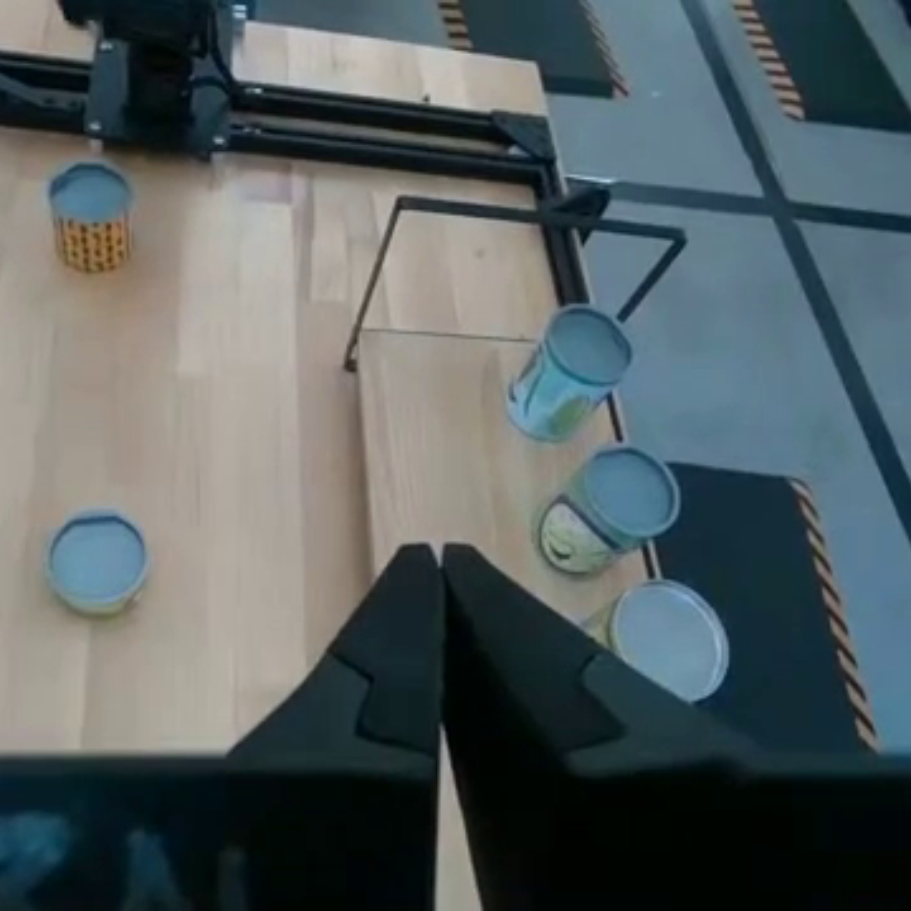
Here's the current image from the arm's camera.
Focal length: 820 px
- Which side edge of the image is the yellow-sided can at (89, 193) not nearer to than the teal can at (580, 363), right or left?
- right
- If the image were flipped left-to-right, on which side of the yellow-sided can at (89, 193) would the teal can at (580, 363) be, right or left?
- left
